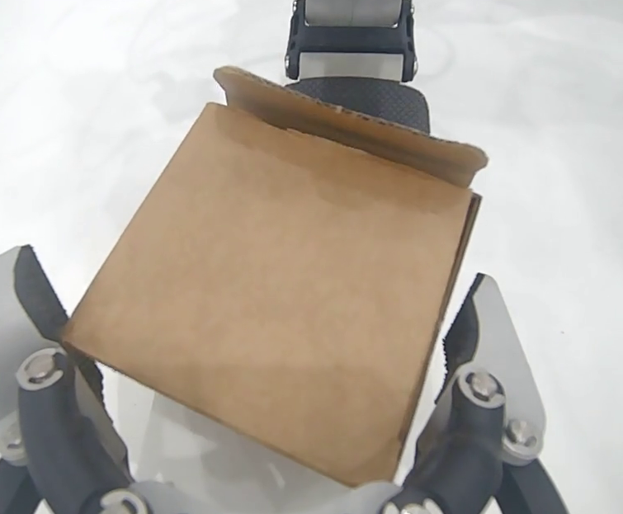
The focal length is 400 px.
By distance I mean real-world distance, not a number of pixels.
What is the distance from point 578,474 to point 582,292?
0.087 meters

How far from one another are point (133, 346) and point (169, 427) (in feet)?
0.248

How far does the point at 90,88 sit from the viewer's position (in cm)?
24.5

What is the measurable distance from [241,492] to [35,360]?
98mm

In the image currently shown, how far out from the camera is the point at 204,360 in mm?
94

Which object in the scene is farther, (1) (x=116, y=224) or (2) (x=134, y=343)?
(1) (x=116, y=224)

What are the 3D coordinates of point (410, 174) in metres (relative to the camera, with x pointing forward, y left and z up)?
(0.123, -0.030, 0.025)

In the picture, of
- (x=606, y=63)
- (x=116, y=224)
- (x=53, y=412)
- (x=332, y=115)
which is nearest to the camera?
(x=53, y=412)

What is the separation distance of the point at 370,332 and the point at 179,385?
0.161 ft

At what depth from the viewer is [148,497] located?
5.8cm

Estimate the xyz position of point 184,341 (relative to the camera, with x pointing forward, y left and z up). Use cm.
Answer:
(9.5, 3.1, -2.1)

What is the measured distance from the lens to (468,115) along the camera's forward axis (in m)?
0.263

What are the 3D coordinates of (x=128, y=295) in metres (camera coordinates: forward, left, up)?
(0.096, 0.047, -0.010)

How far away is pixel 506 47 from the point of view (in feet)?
1.006

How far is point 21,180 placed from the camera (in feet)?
0.669

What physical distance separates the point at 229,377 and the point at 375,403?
3.6cm

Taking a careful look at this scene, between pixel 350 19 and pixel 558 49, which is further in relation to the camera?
pixel 558 49

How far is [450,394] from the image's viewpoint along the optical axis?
0.289 ft

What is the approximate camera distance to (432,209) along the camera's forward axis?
0.389 ft

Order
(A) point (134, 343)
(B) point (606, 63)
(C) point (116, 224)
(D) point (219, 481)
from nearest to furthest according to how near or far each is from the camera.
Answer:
1. (A) point (134, 343)
2. (D) point (219, 481)
3. (C) point (116, 224)
4. (B) point (606, 63)

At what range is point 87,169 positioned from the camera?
212mm

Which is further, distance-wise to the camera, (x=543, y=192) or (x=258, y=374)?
(x=543, y=192)

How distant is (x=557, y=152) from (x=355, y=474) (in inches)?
9.65
